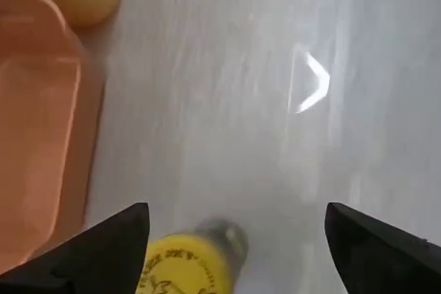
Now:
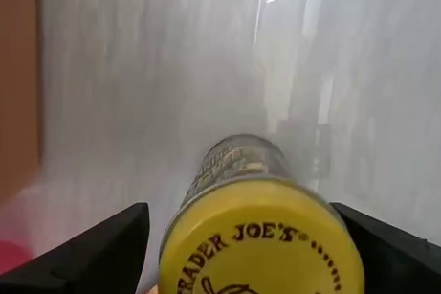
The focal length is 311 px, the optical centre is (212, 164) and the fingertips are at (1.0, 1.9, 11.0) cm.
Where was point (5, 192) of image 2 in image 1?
[57, 245]
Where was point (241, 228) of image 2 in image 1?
[169, 251]
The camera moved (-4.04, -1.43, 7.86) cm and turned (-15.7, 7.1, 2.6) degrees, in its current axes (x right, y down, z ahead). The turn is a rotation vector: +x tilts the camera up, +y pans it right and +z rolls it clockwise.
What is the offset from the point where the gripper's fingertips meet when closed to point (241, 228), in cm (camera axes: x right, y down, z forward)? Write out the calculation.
In image 1: (169, 251)
Lens distortion: small
Corrected for the turn = (169, 251) rotated by (15.7, -7.1, -2.6) degrees = (133, 167)
Parallax in x = 133 - 241 = -108 px
Pixels from centre = 133 - 212 = -79 px
Depth = (focal length * move right - pixels from centre * move ahead) / parallax = (311 * (-4.04) - (-79) * 7.86) / (-108) = (-1256.44 - (-620.94)) / (-108) = -635.5 / (-108) = 5.9 cm
Right of the camera = (x - centre x) * depth / focal length = (241 - 212) * 5.9 / 311 = 0.6 cm
Down from the camera = (y - centre y) * depth / focal length = (228 - 164) * 5.9 / 311 = 1.2 cm
From the fingertips = (right, down, depth) - fingertips = (0.6, 1.2, 5.9) - (1.0, 1.9, 11.0) = (-0.4, -0.7, -5.1) cm
Would closing now pinch that exact spot? no
